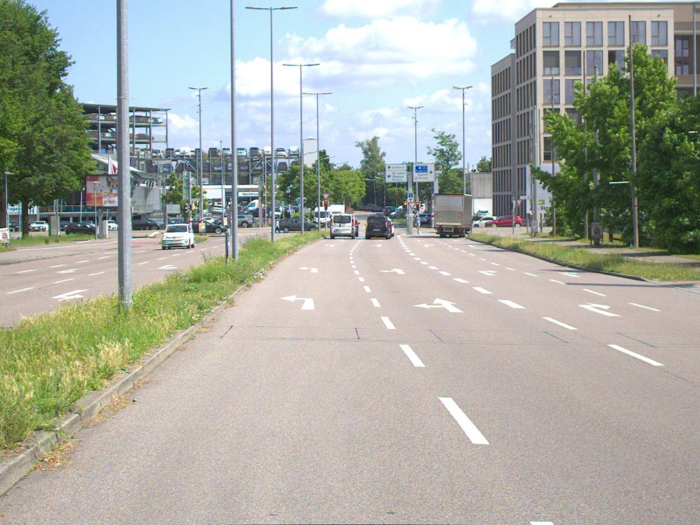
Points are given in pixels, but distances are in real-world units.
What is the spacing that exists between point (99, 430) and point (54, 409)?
138 centimetres

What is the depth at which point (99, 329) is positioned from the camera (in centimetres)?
1778

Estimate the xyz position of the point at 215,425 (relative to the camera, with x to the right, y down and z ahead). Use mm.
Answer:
(-1024, 1226, 11374)

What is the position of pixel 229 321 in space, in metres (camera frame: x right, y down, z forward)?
(-1.90, 0.92, 23.70)

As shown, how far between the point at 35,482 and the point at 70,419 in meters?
1.87

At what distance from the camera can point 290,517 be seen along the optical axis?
7.64 meters

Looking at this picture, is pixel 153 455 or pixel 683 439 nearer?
pixel 153 455

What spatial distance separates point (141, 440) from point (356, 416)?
2249 mm

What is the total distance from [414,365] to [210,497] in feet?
28.5

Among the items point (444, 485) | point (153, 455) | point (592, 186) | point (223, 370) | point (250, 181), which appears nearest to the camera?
point (444, 485)

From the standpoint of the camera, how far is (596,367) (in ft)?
55.4

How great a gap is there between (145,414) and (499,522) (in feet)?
15.6

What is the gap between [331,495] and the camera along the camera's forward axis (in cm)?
836

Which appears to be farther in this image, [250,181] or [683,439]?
[250,181]

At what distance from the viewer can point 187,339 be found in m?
18.7

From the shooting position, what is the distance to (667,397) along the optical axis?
14078 mm

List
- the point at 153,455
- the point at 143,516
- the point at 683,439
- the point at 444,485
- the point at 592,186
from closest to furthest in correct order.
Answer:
the point at 143,516 → the point at 444,485 → the point at 153,455 → the point at 683,439 → the point at 592,186

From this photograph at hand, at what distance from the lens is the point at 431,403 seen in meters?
13.1

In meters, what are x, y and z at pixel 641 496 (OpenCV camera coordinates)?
(1.66, 1.33, 8.58)

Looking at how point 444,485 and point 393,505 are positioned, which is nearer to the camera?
point 393,505

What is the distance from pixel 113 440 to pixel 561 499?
11.3 feet

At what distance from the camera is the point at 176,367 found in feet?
52.3

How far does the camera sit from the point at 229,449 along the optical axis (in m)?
10.1
